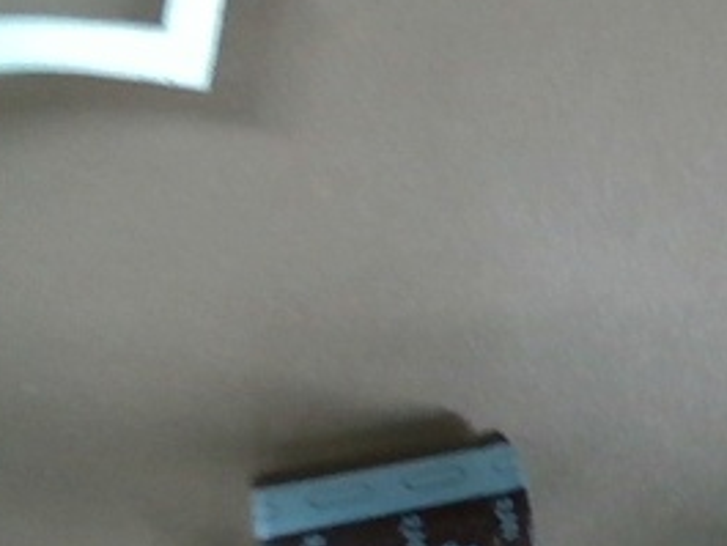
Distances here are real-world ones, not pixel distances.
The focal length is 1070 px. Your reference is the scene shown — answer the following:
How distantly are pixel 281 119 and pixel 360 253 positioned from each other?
2.9 cm

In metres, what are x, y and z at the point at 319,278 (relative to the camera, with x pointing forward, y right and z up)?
(0.199, -0.008, -0.001)

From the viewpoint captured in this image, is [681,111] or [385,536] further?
[681,111]

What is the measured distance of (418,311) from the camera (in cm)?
20.2

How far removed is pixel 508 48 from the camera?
0.199 m

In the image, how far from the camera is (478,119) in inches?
7.87

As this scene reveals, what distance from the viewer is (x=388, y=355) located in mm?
202

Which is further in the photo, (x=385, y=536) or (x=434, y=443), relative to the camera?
(x=434, y=443)

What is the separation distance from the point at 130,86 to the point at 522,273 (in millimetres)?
79

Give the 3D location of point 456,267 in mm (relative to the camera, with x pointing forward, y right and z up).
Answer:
(202, 18, 1)

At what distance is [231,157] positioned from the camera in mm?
195

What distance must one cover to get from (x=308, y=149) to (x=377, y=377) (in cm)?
4.4

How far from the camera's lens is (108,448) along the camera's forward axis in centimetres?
19.7

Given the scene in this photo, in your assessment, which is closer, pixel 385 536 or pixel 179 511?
pixel 385 536

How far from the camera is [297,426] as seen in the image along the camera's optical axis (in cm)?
20.1

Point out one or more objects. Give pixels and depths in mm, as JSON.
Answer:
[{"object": "capacitor", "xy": [396, 539], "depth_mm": 180}]

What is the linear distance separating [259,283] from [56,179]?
3.9 cm

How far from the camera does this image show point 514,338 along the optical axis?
0.671ft
